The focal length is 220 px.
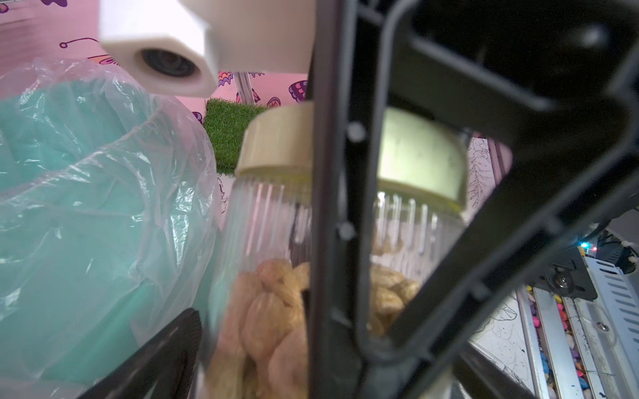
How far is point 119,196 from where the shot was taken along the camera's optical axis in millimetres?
133

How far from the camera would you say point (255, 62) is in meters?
0.092

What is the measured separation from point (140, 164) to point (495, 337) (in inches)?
15.72

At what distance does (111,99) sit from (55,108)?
0.210ft

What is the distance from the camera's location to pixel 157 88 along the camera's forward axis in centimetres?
9.4

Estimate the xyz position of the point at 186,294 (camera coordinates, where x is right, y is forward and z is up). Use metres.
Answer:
(-0.096, 0.176, -0.073)

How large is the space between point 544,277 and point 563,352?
0.276 ft

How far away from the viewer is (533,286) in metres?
0.303

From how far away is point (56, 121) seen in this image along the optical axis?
9.33 inches

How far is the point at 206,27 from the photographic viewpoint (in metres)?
0.075

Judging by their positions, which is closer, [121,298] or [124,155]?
[124,155]

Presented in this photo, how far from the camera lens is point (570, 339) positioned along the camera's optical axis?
0.266 metres

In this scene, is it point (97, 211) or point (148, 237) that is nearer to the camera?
point (97, 211)

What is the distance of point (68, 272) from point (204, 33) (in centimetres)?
12.9

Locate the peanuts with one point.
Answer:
(273, 311)

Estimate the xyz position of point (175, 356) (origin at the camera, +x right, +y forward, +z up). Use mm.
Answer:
(-44, 74, -50)

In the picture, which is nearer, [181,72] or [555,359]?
[181,72]

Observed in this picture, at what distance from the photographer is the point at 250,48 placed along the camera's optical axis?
85mm
